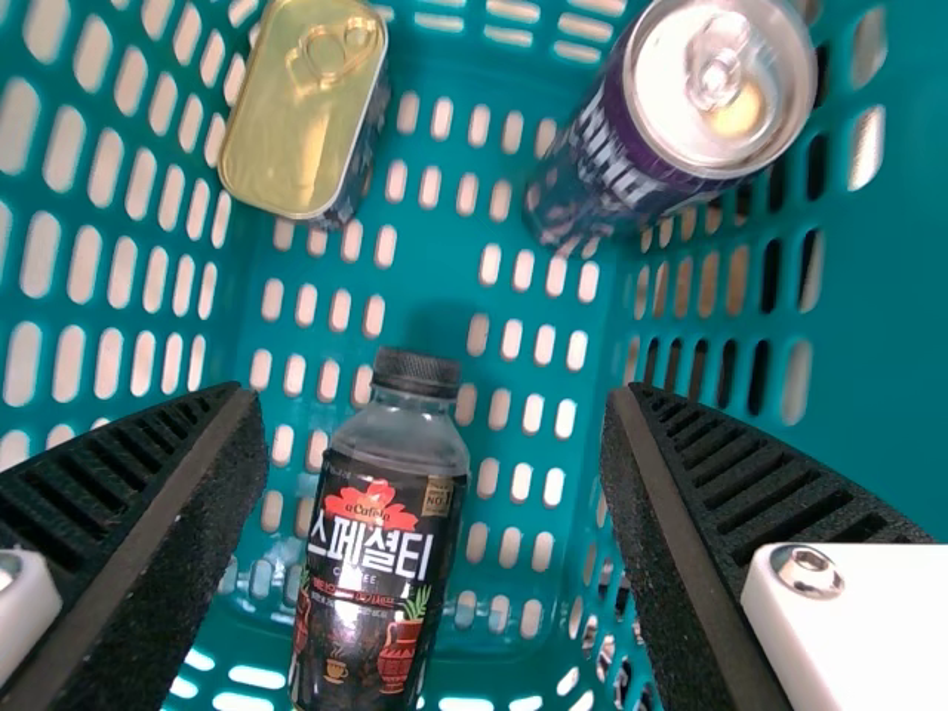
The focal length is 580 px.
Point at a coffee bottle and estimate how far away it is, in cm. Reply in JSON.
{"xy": [378, 556], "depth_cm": 23.5}
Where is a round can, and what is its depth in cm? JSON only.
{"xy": [674, 120], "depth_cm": 15.6}
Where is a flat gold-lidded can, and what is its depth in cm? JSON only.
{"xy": [304, 111], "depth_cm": 25.0}
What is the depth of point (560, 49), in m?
0.273
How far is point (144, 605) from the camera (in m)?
0.072
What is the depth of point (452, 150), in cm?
30.2
